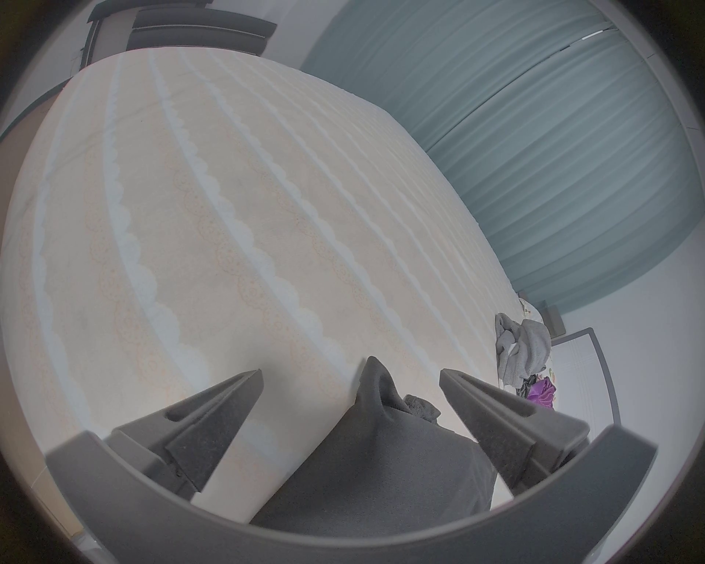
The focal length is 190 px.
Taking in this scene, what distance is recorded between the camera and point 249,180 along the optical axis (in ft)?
0.503

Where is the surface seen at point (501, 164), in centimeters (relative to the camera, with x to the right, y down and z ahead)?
(99.5, -78.5, 92.7)

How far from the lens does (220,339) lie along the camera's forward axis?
0.099 m

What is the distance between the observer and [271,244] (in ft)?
0.473

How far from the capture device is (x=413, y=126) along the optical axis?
1.114 m

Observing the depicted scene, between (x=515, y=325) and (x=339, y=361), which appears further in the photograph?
(x=515, y=325)

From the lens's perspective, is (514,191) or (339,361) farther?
(514,191)

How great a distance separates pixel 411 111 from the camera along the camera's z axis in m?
1.062

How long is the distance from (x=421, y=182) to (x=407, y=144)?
375 millimetres

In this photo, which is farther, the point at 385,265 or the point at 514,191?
the point at 514,191

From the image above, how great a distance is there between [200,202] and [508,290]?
1.120 meters

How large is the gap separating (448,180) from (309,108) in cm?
124.4

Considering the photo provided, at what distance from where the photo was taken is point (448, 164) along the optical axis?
1.131m

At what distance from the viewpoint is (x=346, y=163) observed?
27.2 centimetres

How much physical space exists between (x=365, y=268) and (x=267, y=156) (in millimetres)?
169

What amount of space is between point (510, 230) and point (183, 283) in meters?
1.632

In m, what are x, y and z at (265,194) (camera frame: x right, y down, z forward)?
(-0.081, -0.082, 0.159)

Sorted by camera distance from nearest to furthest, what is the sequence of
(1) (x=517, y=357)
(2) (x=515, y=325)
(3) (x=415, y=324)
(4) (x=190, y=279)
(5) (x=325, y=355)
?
(4) (x=190, y=279), (5) (x=325, y=355), (3) (x=415, y=324), (1) (x=517, y=357), (2) (x=515, y=325)

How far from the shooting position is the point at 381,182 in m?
0.316

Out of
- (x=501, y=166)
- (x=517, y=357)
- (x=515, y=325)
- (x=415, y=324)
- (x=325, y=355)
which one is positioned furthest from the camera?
(x=501, y=166)

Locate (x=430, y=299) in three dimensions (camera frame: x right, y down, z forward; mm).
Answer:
(109, 23, 254)

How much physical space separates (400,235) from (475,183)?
1297 mm

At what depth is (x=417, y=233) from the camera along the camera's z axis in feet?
1.032
